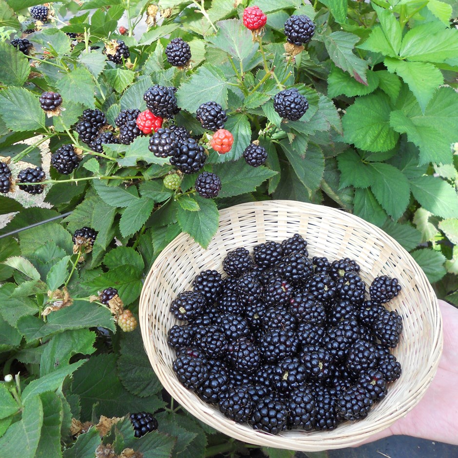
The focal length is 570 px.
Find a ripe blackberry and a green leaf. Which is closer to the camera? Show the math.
Ripe blackberry: at (301, 409), depth ~ 36.1 cm
Green leaf: at (136, 367), depth ~ 42.4 cm
Comparison: 36.1 < 42.4
Closer to the camera: ripe blackberry
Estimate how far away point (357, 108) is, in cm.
46.3
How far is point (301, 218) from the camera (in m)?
0.459
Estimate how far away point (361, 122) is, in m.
0.463
